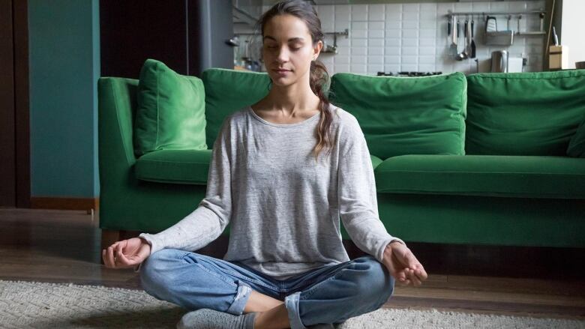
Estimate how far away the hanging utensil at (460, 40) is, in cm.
606.2
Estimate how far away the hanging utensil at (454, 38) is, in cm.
609.4
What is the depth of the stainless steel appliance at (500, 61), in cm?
585.2
